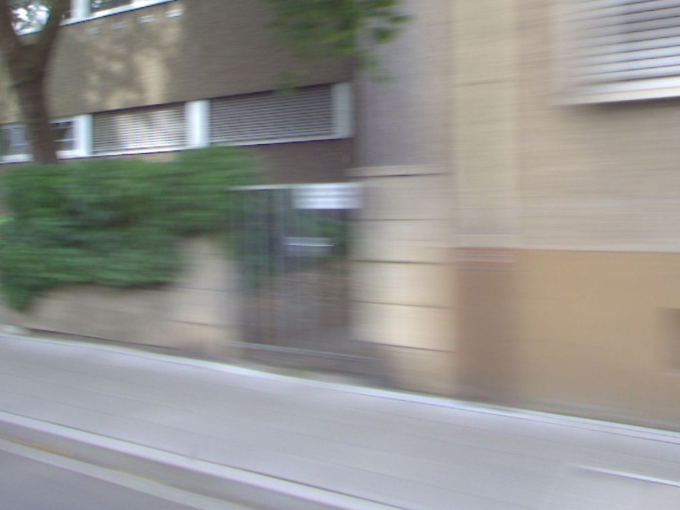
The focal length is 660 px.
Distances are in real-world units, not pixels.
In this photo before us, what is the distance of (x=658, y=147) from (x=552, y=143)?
2.02 feet

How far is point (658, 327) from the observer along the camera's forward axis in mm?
4289

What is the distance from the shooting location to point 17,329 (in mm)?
7256

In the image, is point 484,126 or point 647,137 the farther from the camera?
point 484,126

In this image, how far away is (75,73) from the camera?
60.9 feet

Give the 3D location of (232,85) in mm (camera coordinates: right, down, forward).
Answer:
(-2658, -3995, 15926)

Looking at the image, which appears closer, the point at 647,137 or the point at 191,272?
the point at 647,137

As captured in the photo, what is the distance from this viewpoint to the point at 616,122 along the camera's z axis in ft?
14.1

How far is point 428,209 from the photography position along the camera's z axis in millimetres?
4897

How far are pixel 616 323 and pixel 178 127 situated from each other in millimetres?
14465

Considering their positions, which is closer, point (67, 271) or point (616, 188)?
point (616, 188)

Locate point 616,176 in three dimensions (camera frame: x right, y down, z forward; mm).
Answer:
(1742, -488, 4321)

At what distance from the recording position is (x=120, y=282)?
625cm

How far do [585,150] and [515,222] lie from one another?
0.64 metres

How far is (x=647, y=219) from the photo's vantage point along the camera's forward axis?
427 centimetres

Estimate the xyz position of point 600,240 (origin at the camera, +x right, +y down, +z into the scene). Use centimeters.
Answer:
(166, -10, 438)

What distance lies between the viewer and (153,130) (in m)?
17.4

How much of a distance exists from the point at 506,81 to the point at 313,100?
1086 centimetres

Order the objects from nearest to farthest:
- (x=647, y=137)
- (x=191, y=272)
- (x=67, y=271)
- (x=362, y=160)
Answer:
(x=647, y=137) → (x=191, y=272) → (x=67, y=271) → (x=362, y=160)

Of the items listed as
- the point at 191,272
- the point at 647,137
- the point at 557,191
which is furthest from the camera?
the point at 191,272

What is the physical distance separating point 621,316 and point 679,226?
0.63 metres

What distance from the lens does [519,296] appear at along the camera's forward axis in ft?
15.3

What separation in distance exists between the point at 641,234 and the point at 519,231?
741mm
